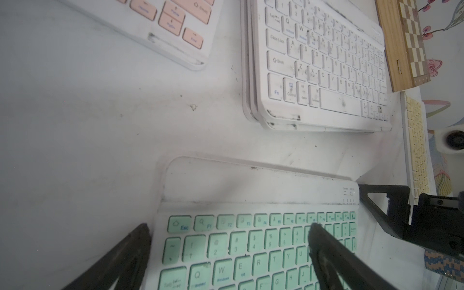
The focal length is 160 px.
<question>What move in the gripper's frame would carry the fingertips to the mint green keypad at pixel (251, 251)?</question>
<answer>1.6 centimetres right; 4.1 centimetres down; 1.5 centimetres forward</answer>
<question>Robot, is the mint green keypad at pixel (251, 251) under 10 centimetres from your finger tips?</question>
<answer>yes</answer>
